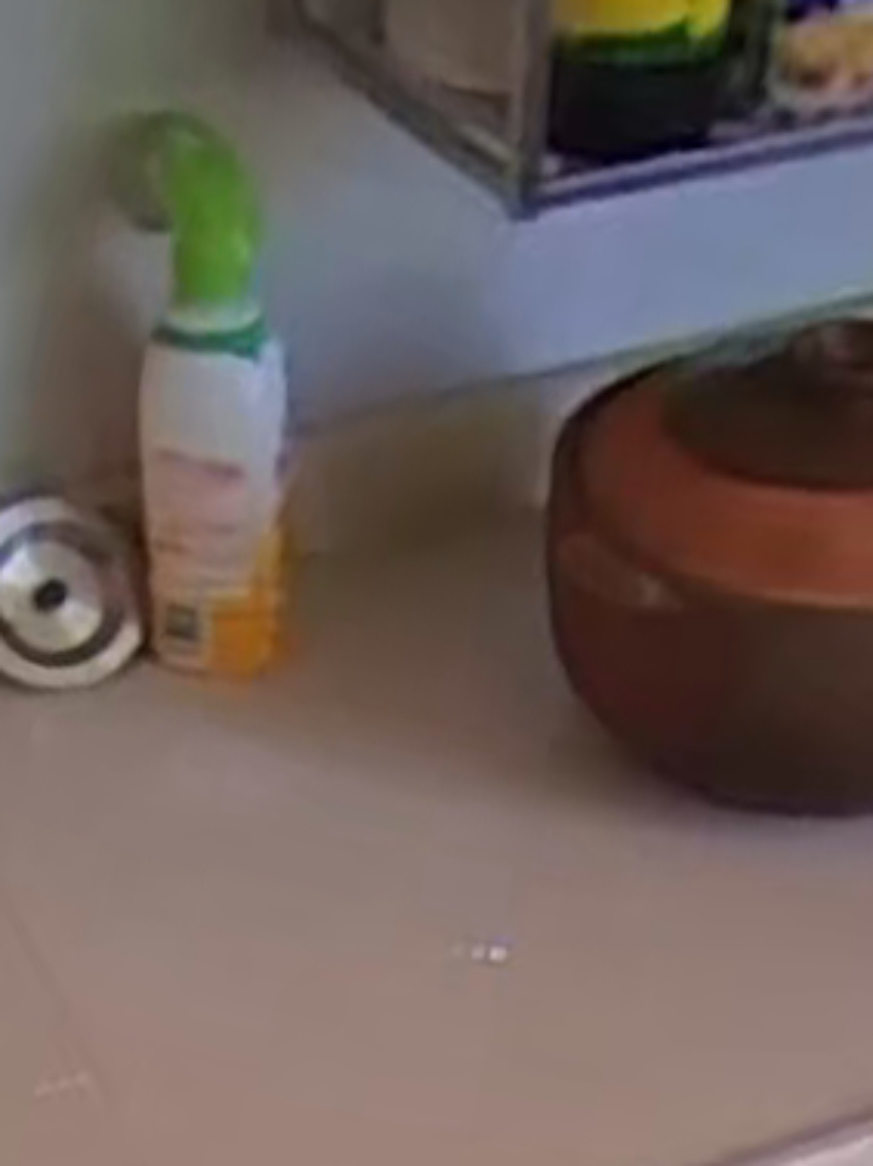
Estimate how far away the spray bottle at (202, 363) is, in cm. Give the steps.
Edge pixels: (212, 130), (212, 674)
Physical size ≈ 23.9 cm
Apparent size = 674 - 130 = 544 px
Focal length ≈ 2360 px
Distance from the camera = focal length · physical size / apparent size = 2360 · 23.9 / 544 = 103.7 cm
